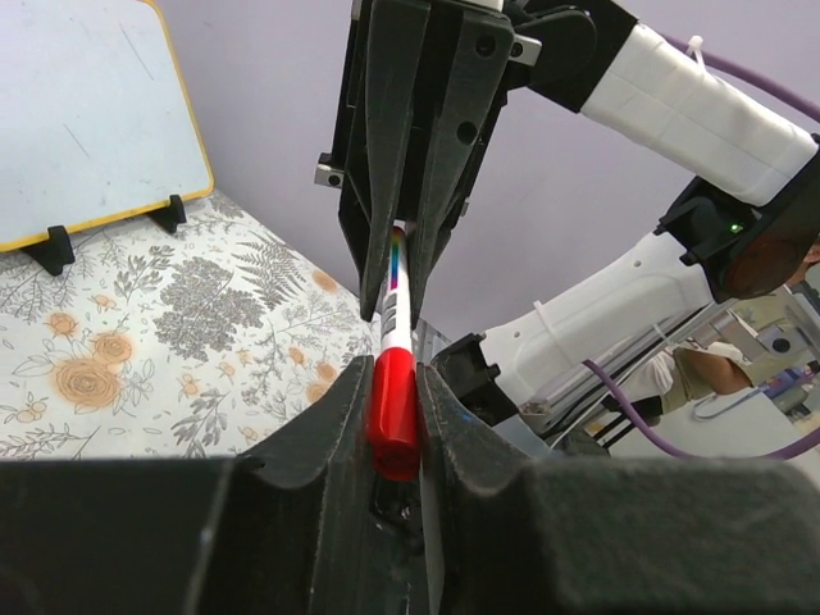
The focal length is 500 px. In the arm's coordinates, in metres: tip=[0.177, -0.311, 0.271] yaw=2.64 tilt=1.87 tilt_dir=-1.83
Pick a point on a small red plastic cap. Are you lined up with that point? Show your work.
Small red plastic cap: at (393, 397)
Spot straight below the gripper: (395, 372)
Error right in the picture ≈ -0.004 m
Error up in the picture ≈ -0.020 m
Picture right, in the arm's axes = (cos(yaw), sin(yaw)) = (cos(2.64), sin(2.64)) = (-0.877, 0.481)
Picture up, in the arm's axes = (-sin(yaw), cos(yaw)) = (-0.481, -0.877)
Move = error right * picture right + error up * picture up = -0.004 * (-0.877, 0.481) + (-0.020) * (-0.481, -0.877) = (0.013, 0.016) m
Goal = tip + move = (0.177, -0.311) + (0.013, 0.016) = (0.190, -0.295) m
Length of the move = sqrt(0.013^2 + 0.016^2) = 0.021 m
Lined up (within 0.02 m)? 0.021 >= 0.02, so no
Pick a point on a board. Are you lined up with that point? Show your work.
Board: at (100, 137)
Spot straight below the gripper: (395, 372)
Error right in the picture ≈ -0.227 m
Error up in the picture ≈ 0.353 m
Picture right, in the arm's axes = (cos(yaw), sin(yaw)) = (cos(2.64), sin(2.64)) = (-0.877, 0.481)
Picture up, in the arm's axes = (-sin(yaw), cos(yaw)) = (-0.481, -0.877)
Move = error right * picture right + error up * picture up = -0.227 * (-0.877, 0.481) + 0.353 * (-0.481, -0.877) = (0.029, -0.419) m
Goal = tip + move = (0.177, -0.311) + (0.029, -0.419) = (0.206, -0.730) m
Length of the move = sqrt(0.029^2 + (-0.419)^2) = 0.420 m
Lined up (within 0.02 m)? 0.420 >= 0.02, so no
